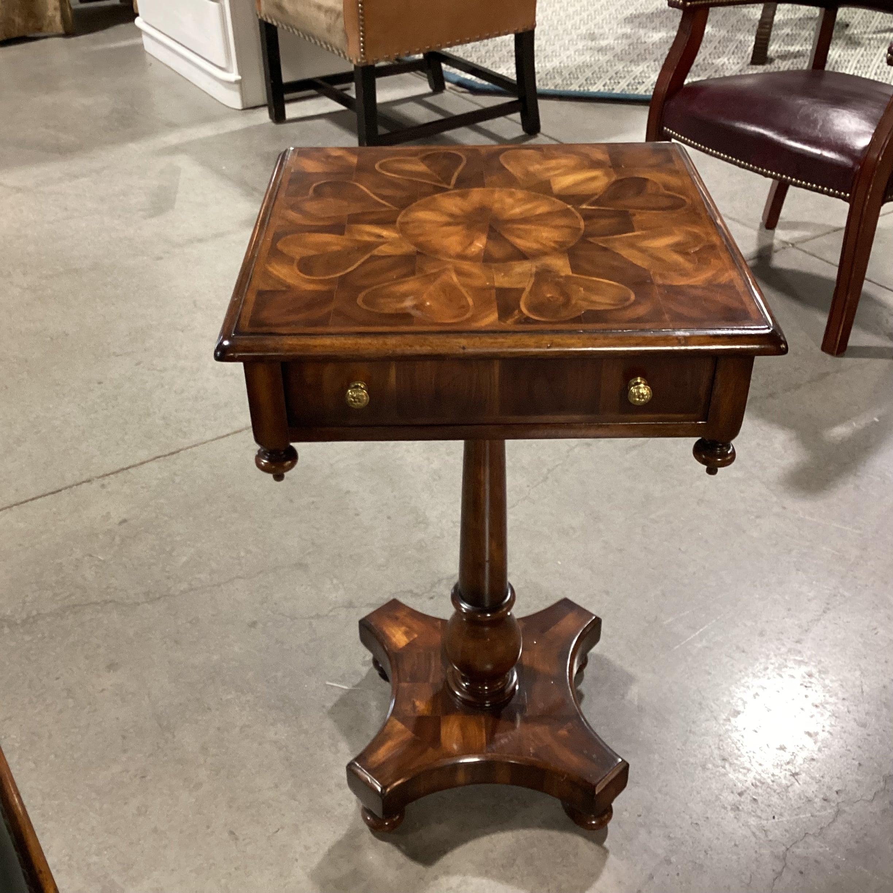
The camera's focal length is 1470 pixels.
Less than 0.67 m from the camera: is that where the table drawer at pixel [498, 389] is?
no

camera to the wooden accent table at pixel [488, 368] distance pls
1.45 m

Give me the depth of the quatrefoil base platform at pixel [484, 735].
1.80 m

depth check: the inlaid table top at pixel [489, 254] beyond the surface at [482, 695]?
no

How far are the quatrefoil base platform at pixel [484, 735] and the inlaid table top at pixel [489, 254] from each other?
0.61 m

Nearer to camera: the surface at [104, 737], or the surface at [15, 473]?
the surface at [104, 737]

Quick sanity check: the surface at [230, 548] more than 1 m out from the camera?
yes

